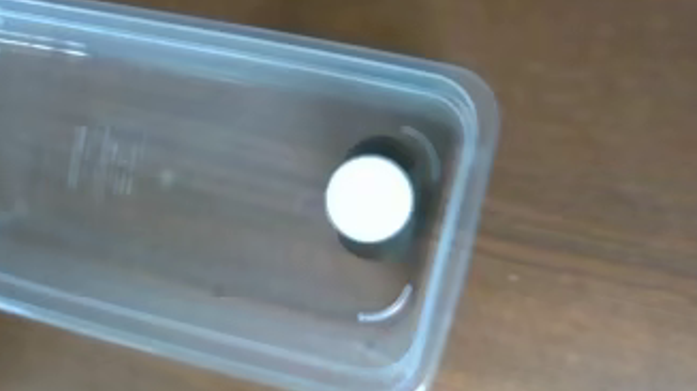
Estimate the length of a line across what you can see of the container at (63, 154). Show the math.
Real size: about 18.5 cm
Edges: (81, 332), (152, 13)
Size in the image = sqrt((152 - 81)^2 + (332 - 13)^2) = 327 px
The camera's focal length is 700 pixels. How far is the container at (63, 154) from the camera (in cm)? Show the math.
Depth = focal length * real size / size in the image = 700 * 18.5 / 327 = 39.6 cm
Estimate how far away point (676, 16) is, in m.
0.319
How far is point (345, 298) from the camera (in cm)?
36.8
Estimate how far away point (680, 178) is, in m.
0.325
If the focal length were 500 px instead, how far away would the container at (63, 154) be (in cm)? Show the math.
Depth = focal length * real size / size in the image = 500 * 18.5 / 327 = 28.3 cm
